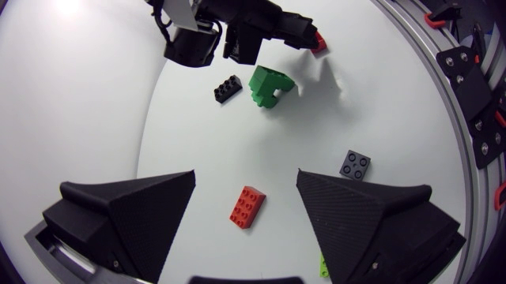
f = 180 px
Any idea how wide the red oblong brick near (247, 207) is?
3.7 cm
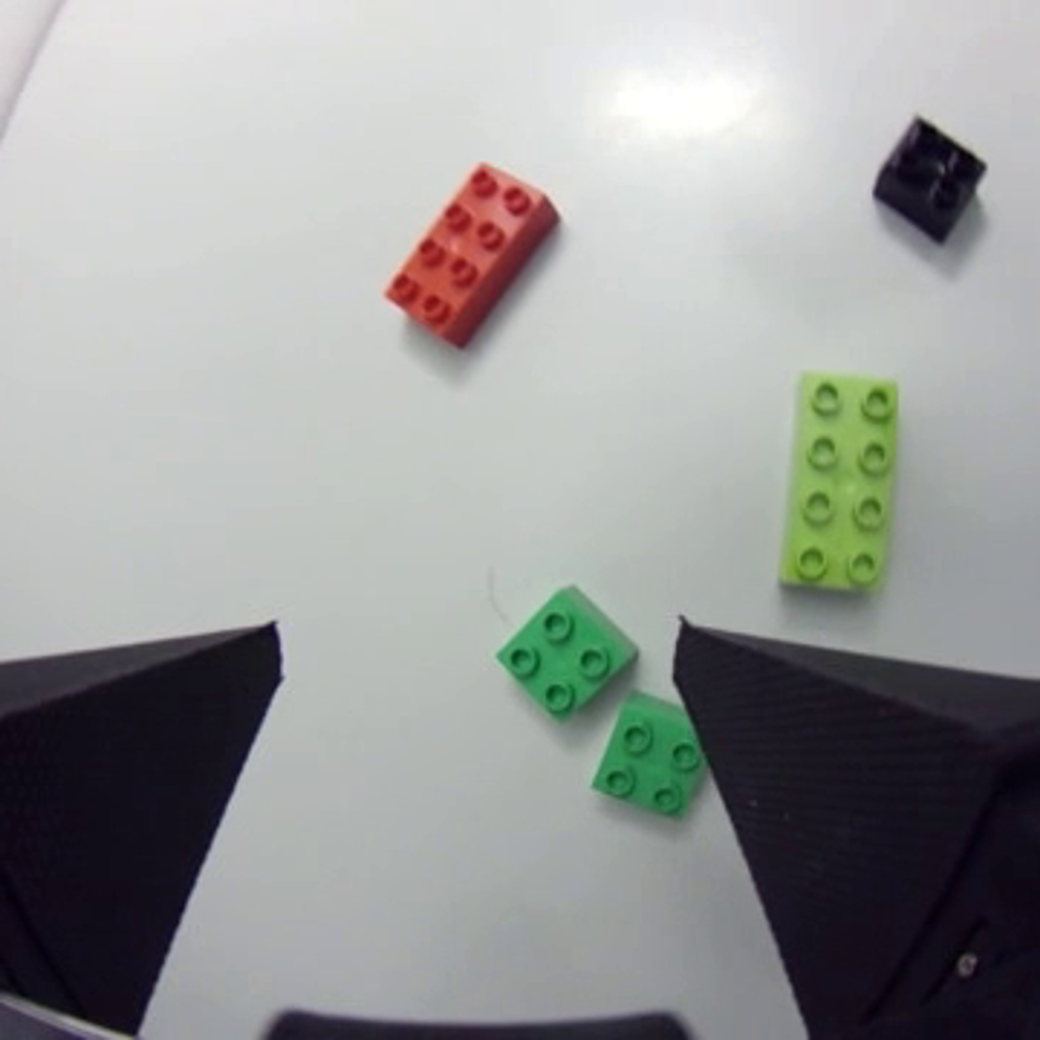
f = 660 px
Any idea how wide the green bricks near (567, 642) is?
3.5 cm
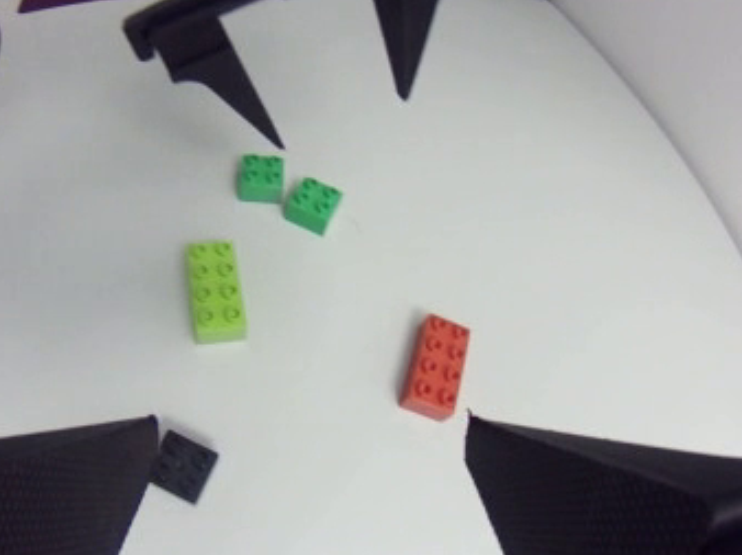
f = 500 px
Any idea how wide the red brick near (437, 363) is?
3.7 cm
